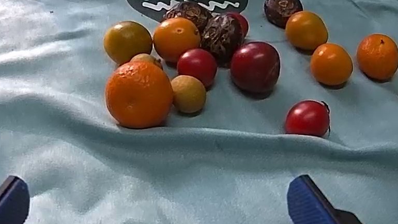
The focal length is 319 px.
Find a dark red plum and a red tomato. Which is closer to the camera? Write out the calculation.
Dark red plum: pixel (254, 67), depth: about 22.5 cm
Red tomato: pixel (306, 116), depth: about 19.6 cm
Comparison: 19.6 < 22.5
Answer: red tomato
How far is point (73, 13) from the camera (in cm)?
33.8
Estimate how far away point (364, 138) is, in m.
0.201
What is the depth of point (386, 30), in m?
0.304
